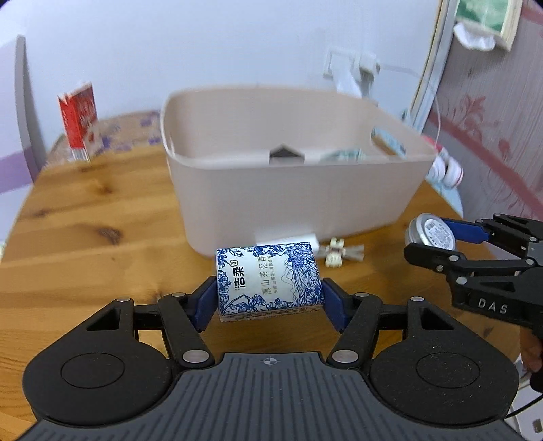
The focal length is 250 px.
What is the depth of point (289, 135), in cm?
37.8
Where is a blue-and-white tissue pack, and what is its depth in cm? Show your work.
Position in the image: (261, 281)
Opposite edges: (217, 285), (319, 275)
Size in the image = √((319 − 217)² + (285 − 275)²) = 102 px
Physical size ≈ 5.7 cm
Depth = focal length × physical size ÷ size in the image = 250 × 5.7 ÷ 102 = 14.0 cm
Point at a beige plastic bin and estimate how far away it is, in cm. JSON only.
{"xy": [219, 135], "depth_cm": 33.9}
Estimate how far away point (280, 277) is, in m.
0.139
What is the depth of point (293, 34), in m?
0.493
